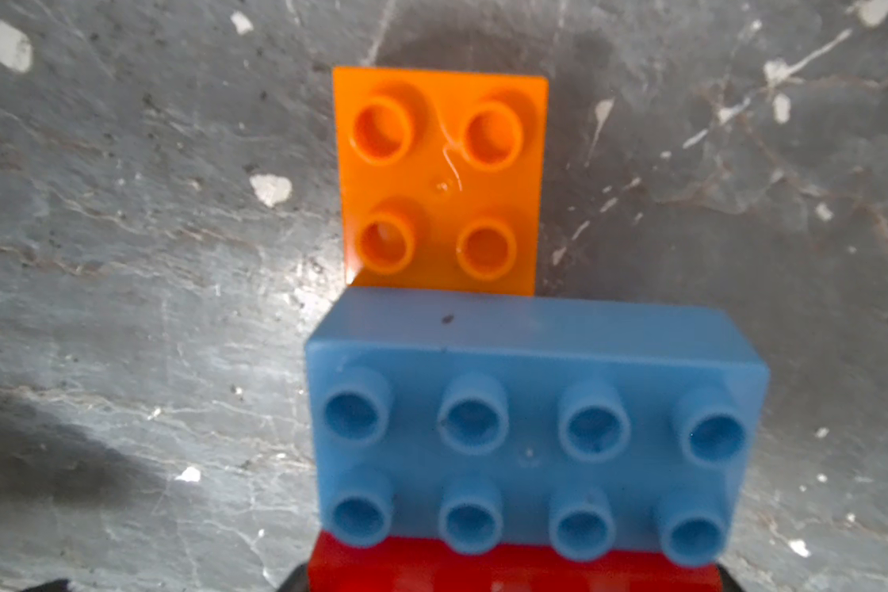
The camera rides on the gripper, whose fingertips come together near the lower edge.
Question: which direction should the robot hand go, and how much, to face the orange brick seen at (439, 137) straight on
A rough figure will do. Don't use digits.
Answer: One centimetre to the left and seven centimetres up

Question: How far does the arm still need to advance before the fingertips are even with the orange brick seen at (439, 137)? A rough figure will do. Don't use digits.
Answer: Two centimetres

